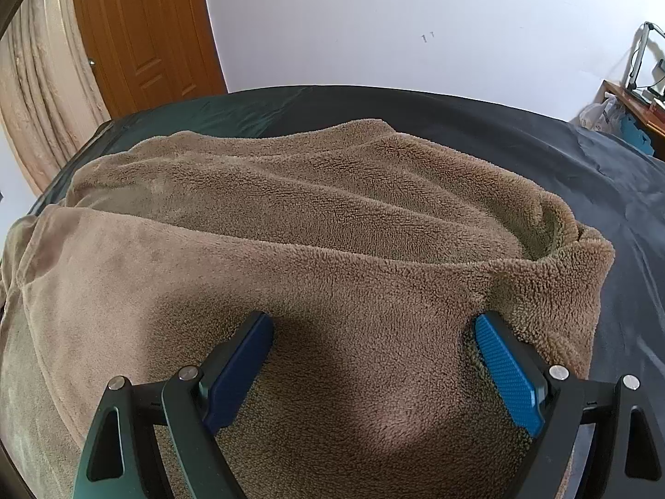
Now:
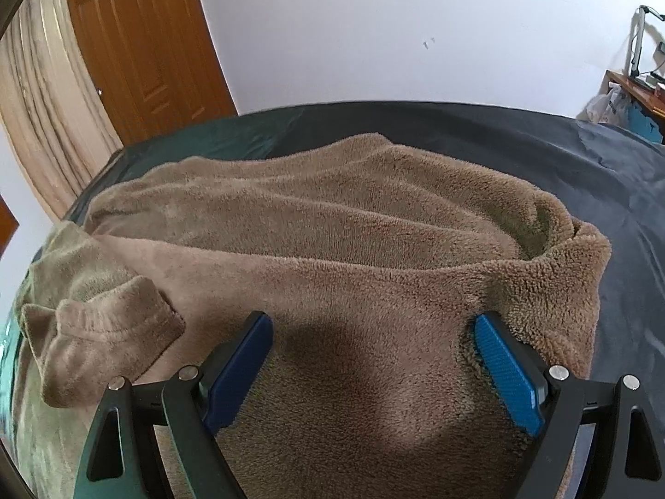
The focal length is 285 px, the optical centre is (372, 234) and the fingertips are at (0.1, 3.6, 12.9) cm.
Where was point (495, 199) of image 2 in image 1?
[501, 197]
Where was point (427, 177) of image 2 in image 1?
[432, 168]
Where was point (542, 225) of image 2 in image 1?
[547, 226]
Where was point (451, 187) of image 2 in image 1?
[456, 181]
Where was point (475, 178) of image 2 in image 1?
[481, 173]
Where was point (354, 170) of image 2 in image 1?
[356, 155]
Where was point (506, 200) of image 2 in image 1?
[512, 198]
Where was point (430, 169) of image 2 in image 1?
[435, 160]
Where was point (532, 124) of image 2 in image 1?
[532, 125]
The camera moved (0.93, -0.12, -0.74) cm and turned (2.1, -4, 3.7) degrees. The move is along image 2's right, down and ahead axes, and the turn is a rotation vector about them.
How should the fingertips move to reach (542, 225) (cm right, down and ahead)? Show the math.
In image 1: (547, 226)
Lens distortion: noticeable, but triangulation still works here
With the camera's turn undone = (547, 226) rotated by (-2.1, 4, -3.7) degrees = (575, 224)
Parallax in x = 575 - 542 = 33 px
Pixels from centre = 575 - 372 = 203 px
Depth = (focal length * move right - pixels from centre * move ahead) / parallax = (285 * 0.93 - 203 * (-0.74)) / 33 = (265.05 - (-150.22)) / 33 = 415.27 / 33 = 12.6 cm
Right of the camera ≈ 8.6 cm
Down from the camera ≈ -0.5 cm
Offset = (right, down, depth) - fingertips = (8.6, -0.5, 12.6) - (0.1, 3.6, 12.9) = (8.5, -4.1, -0.3) cm
Is that point where the fingertips would close? no
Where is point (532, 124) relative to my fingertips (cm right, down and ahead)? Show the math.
In image 1: (532, 125)
Lens distortion: too large to triangulate
Depth by eye ≈ 24.0 cm
Right of the camera ≈ 16.2 cm
Down from the camera ≈ -11.1 cm
Offset = (right, down, depth) - fingertips = (16.2, -11.1, 24.0) - (0.1, 3.6, 12.9) = (16.1, -14.7, 11.1) cm
Is that point where the fingertips would close? no
